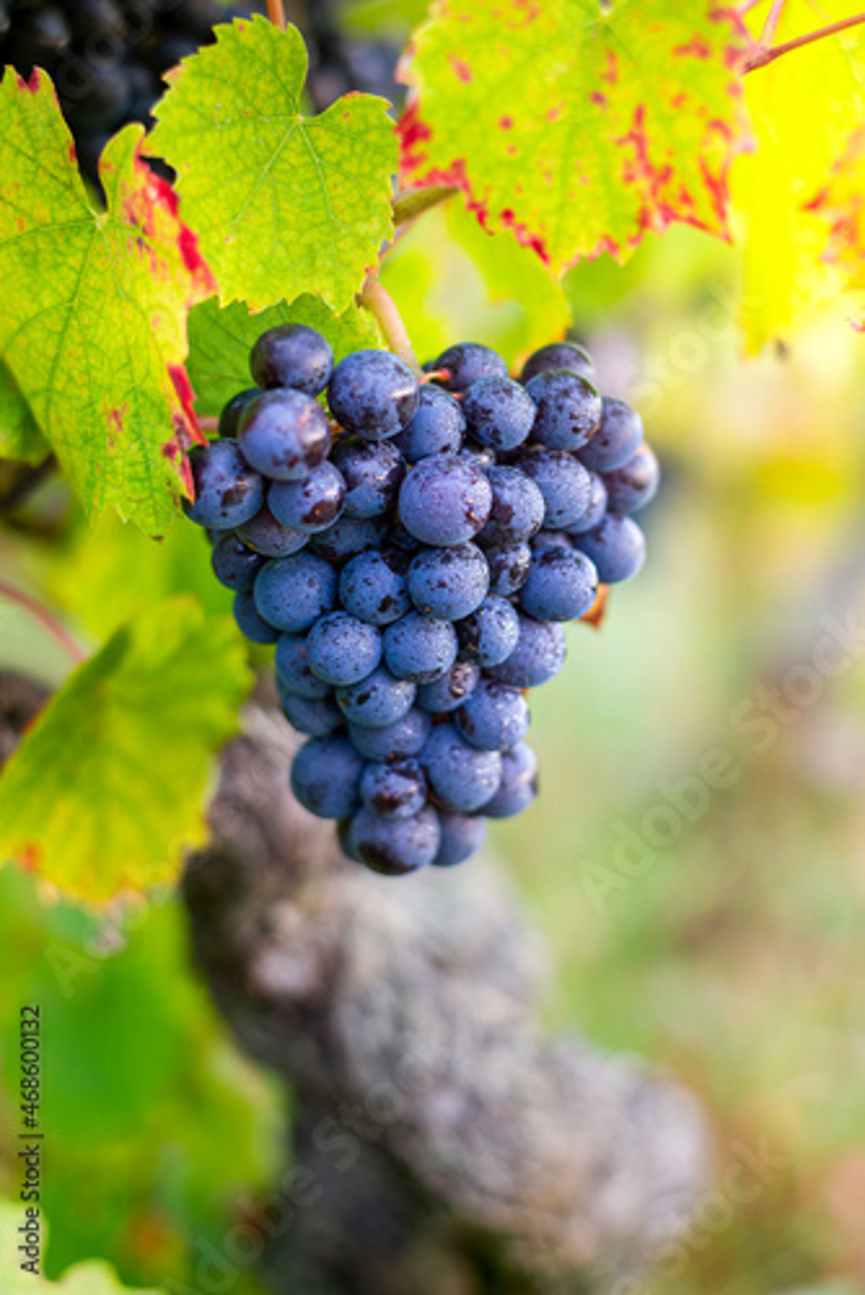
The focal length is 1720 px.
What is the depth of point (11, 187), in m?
0.309
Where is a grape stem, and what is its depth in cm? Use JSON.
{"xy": [389, 319], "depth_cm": 31.5}
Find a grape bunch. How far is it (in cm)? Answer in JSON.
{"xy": [415, 568], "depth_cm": 30.2}
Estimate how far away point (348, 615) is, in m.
0.311
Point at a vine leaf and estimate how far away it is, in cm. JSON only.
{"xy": [275, 169], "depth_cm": 30.3}
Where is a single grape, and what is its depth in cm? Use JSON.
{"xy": [283, 433], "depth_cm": 28.6}
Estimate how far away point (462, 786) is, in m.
0.328
